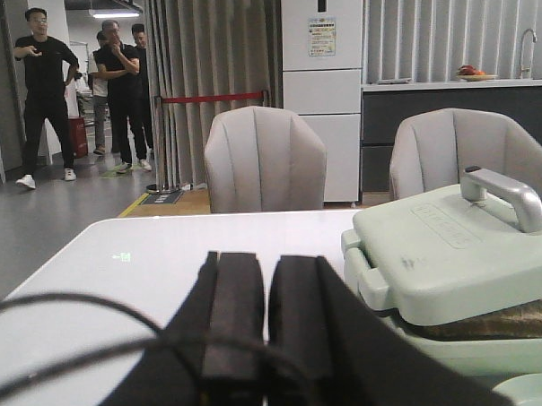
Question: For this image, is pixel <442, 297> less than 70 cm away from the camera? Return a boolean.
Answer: True

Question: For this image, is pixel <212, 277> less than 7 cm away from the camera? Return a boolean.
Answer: False

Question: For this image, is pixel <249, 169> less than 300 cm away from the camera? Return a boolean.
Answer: True

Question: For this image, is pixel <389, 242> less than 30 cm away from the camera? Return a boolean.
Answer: False

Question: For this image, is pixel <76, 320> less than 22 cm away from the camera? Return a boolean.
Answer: False

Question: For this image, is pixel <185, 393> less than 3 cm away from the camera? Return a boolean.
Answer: False

